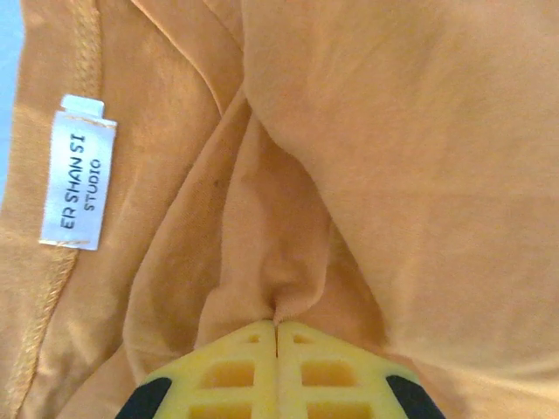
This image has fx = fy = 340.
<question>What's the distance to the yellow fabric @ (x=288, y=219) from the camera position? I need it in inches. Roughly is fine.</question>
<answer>Depth: 4 in.</answer>
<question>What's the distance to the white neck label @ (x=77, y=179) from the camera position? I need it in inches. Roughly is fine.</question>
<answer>Depth: 4 in.</answer>
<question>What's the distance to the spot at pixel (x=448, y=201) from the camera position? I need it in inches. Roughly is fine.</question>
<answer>Depth: 4 in.</answer>
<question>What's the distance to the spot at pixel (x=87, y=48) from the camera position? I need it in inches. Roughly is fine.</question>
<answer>Depth: 4 in.</answer>
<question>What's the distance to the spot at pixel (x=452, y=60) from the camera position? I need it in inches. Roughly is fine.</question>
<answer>Depth: 4 in.</answer>
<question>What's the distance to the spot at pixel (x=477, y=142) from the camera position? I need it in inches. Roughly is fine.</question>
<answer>Depth: 4 in.</answer>
